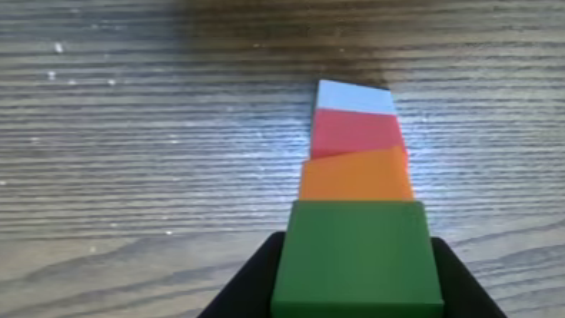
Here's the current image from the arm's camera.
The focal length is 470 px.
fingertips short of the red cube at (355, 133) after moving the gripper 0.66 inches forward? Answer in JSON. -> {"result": true}
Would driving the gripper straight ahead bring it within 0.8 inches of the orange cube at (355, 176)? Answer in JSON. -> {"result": true}
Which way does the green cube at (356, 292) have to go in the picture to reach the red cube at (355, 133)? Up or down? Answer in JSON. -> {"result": "up"}
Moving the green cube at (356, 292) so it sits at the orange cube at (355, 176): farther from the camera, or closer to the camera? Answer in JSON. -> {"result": "farther"}
